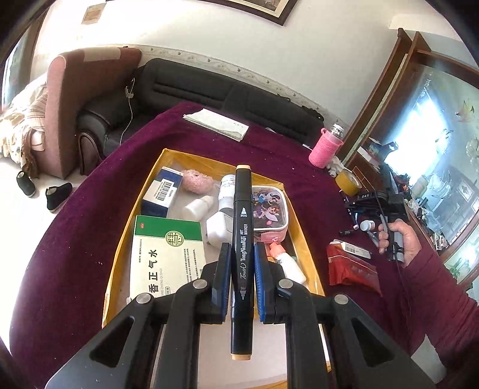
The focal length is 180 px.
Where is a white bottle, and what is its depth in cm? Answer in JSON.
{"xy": [195, 211], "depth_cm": 21.9}
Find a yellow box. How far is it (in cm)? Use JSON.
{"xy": [215, 169], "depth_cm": 29.6}
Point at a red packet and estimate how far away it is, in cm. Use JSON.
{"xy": [348, 269], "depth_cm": 26.3}
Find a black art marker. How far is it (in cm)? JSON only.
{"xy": [243, 254], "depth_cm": 11.3}
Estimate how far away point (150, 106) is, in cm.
115.4
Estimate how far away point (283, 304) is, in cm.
7.0
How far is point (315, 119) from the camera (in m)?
1.511
